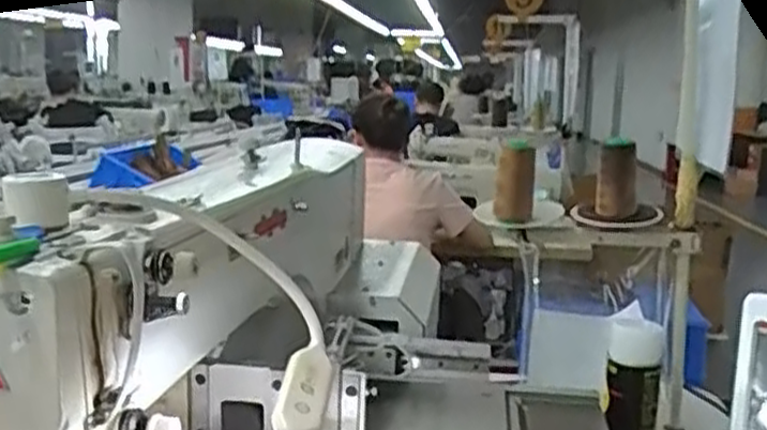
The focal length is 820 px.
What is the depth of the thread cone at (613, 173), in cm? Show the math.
Edges: (616, 136), (616, 220)
Physical size ≈ 11.2 cm
Size in pixels = 220 - 136 = 84 px
Depth = focal length × physical size / size in pixels = 820 × 11.2 / 84 = 109.3 cm
